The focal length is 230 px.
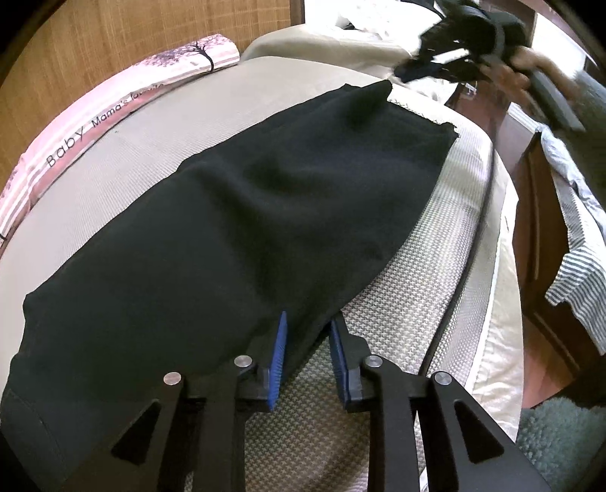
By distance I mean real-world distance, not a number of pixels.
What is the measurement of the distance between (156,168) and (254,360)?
240 millimetres

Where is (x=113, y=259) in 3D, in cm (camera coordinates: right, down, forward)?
(-15.1, 0.3, 13.9)

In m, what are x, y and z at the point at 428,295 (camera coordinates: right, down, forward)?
(0.079, 0.025, 0.133)

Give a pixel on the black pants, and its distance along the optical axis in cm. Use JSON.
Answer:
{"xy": [234, 227], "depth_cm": 15.4}

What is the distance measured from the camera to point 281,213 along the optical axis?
0.507ft

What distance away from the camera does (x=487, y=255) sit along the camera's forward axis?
0.151 meters

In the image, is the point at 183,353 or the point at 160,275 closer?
the point at 183,353

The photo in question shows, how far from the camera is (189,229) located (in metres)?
0.153

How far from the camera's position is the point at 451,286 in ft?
0.447

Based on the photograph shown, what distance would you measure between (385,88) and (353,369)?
1.086ft

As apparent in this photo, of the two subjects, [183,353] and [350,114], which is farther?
[350,114]

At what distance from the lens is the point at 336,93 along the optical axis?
11.36 inches

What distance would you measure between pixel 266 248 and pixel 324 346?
68 millimetres

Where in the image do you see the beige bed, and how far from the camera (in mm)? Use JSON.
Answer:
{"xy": [428, 309], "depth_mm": 128}

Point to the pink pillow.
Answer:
[75, 140]

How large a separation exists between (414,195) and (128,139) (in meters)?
0.400

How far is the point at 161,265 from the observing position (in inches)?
5.43

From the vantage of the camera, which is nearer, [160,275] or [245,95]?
[160,275]

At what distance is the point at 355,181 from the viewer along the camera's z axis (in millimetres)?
174

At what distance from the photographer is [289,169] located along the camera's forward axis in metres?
0.178
